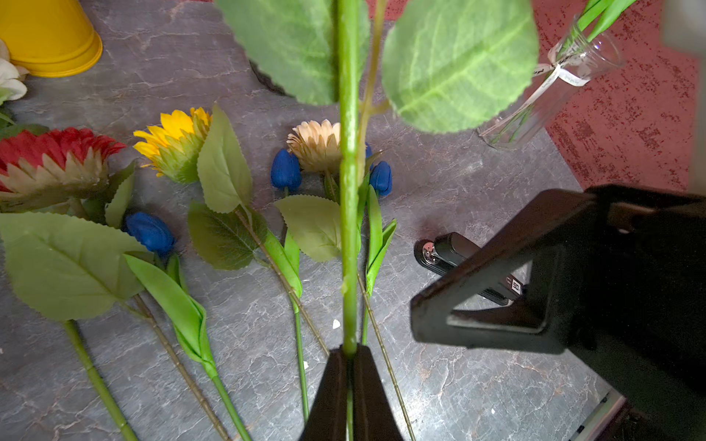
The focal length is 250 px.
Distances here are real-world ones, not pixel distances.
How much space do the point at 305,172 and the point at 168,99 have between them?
182mm

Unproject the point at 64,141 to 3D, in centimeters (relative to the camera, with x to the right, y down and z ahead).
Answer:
(-22.6, -5.7, 19.5)

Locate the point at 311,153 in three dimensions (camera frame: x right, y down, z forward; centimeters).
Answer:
(-4.3, -6.9, 28.0)

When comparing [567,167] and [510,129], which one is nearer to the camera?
[510,129]

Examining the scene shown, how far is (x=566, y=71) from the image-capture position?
13.71 inches

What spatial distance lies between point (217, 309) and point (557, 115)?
31.03 inches

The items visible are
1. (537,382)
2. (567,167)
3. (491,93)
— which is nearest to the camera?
(491,93)

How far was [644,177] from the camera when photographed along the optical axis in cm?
49.3

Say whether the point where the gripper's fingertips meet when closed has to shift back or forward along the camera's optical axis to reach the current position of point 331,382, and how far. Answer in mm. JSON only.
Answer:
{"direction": "back", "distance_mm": 21}

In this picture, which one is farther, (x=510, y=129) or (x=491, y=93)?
(x=510, y=129)

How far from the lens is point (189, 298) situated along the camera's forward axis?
8.82 inches

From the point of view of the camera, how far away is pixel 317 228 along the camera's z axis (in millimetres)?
282

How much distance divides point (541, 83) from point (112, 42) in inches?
22.85

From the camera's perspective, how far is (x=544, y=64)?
36.7 cm

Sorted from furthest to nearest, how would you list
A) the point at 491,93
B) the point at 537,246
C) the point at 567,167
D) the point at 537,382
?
the point at 567,167
the point at 537,382
the point at 537,246
the point at 491,93

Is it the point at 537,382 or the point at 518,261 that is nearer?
the point at 518,261

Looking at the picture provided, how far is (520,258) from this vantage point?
91 millimetres

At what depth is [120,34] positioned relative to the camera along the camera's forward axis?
309mm

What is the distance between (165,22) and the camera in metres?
0.336

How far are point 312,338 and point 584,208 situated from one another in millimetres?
243

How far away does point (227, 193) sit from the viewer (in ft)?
0.788

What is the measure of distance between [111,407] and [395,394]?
0.820ft

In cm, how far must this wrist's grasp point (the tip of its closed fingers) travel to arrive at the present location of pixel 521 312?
8.3

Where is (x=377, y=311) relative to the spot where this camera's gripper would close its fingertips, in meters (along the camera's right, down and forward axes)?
(0.032, 0.052, 0.198)

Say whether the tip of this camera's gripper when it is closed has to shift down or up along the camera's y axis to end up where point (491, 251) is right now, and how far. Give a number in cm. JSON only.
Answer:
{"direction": "up", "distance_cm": 3.9}

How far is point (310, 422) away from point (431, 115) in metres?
0.079

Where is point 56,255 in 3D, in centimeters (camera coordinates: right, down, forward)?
(-21.1, 2.5, 17.7)
